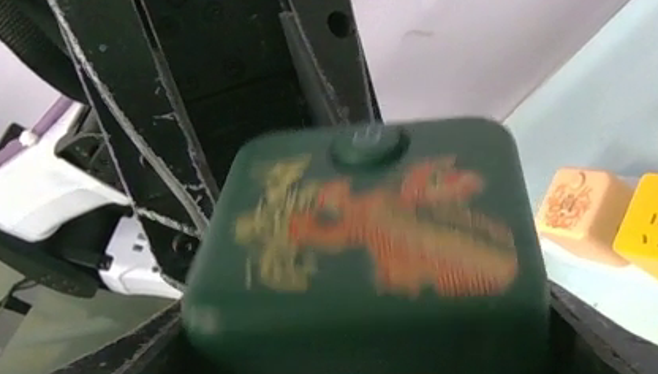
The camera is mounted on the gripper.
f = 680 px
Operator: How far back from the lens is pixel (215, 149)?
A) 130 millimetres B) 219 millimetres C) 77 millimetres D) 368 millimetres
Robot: B
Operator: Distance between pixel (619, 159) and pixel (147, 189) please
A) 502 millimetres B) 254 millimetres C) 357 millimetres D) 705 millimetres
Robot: A
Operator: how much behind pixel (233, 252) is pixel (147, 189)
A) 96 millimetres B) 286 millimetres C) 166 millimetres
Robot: A
